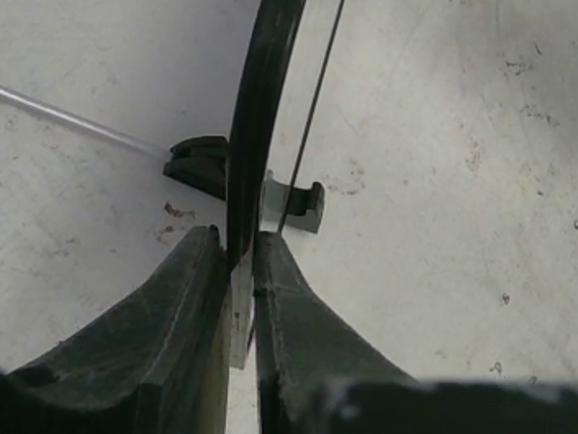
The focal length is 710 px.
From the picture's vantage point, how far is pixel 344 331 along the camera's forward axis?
0.092 m

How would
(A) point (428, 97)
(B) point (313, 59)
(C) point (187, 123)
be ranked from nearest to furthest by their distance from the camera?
(C) point (187, 123)
(B) point (313, 59)
(A) point (428, 97)

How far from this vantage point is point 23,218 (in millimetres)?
269

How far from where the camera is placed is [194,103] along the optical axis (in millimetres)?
316

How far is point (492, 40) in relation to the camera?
42.6 centimetres

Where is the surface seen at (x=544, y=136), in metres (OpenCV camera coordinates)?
(0.153, -0.049, 0.429)

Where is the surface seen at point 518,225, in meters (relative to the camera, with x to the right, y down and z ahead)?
(0.128, 0.004, 0.401)

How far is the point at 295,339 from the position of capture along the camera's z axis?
3.45 inches

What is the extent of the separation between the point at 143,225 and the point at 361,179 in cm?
11.6

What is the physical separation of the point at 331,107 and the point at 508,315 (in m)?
0.145

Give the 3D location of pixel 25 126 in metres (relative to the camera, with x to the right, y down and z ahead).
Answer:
(-0.105, -0.036, 0.277)

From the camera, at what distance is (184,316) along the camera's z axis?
0.095m

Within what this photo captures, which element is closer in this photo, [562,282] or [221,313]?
[221,313]

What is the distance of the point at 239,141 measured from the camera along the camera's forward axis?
0.108 meters

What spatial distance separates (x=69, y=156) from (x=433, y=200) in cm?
18.8

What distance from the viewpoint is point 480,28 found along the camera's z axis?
1.385 ft

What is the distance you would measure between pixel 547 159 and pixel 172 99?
9.29 inches

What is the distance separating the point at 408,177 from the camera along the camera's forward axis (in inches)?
14.54

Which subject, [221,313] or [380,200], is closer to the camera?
[221,313]

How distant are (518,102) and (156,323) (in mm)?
375

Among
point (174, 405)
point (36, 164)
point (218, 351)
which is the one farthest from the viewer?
point (36, 164)

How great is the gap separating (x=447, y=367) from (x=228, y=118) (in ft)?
0.532

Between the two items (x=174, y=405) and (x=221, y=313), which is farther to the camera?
(x=221, y=313)
